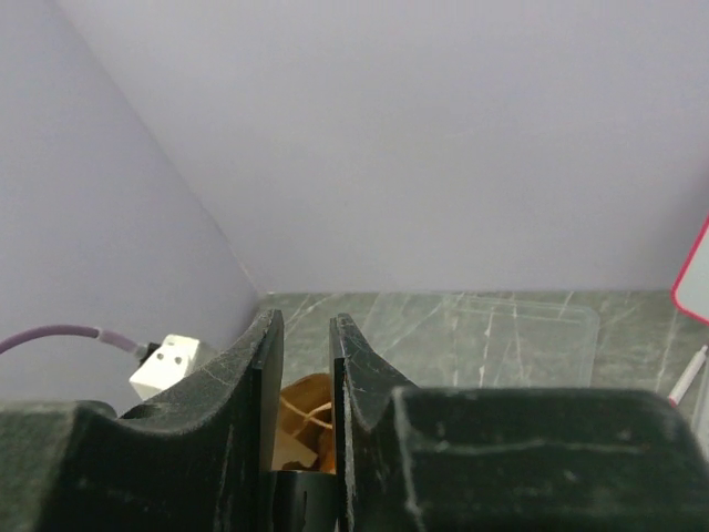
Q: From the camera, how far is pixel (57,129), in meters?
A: Roughly 0.698 m from the viewpoint.
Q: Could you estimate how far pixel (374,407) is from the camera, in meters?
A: I'd estimate 0.074 m.
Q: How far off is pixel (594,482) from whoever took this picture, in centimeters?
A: Close to 3.1 cm.
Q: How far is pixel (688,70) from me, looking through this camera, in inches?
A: It's roughly 21.7 in from the lens.
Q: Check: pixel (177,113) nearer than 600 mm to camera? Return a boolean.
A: false
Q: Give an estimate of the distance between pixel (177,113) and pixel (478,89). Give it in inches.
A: I get 19.9 in.
